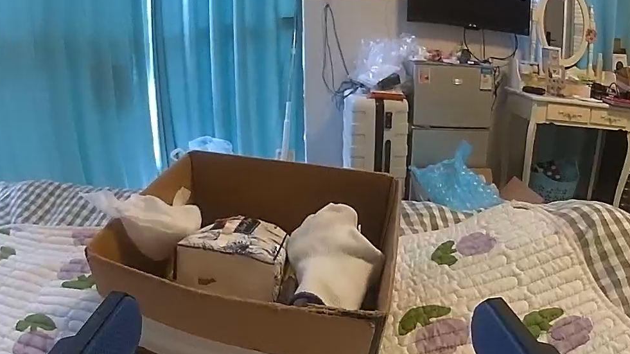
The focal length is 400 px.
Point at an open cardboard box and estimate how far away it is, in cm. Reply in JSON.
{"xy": [244, 320], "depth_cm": 23.6}
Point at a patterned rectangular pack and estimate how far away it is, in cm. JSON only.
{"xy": [232, 254], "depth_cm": 29.2}
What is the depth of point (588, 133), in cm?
193.2
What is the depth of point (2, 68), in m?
1.03
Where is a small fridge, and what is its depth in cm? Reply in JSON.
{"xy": [452, 110], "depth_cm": 174.5}
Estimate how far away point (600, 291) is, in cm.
29.1
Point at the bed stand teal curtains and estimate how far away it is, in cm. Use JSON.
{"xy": [54, 6], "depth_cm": 125.2}
